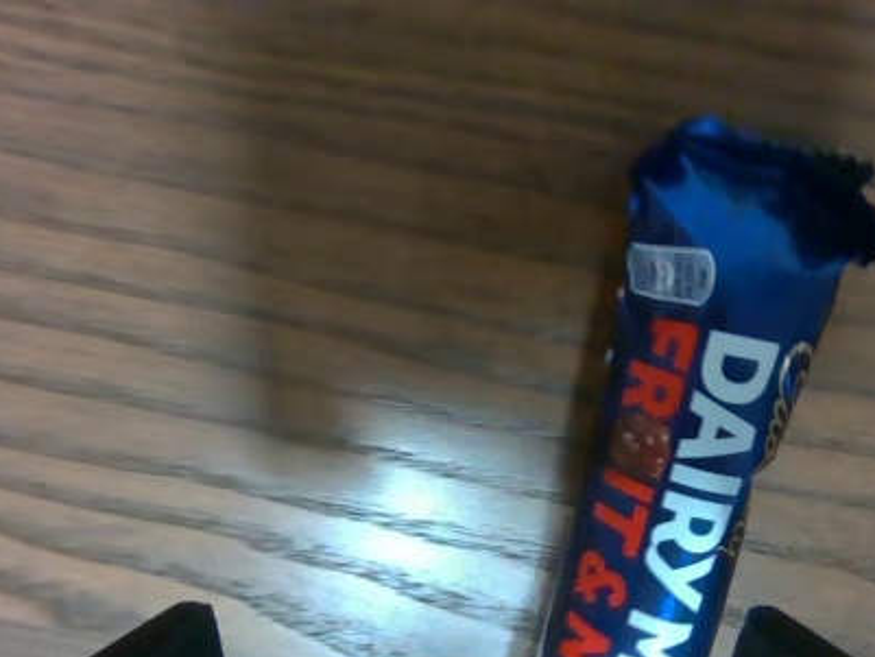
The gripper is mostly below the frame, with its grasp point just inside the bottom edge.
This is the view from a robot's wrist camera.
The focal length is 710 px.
**The blue packet @ x=753, y=214, left or right of the fingertips, and how much in millimeters? No need to be exact.**
37 to the right

**The blue packet @ x=753, y=214 relative to the end effector axis, up/down, as seen from the wrist camera in millimeters? No need to be exact.**
53 up

**In the approach direction, what's the distance between the fingertips and the blue packet @ x=753, y=214 in millimeters? No need to be exact. Just the number.**
21

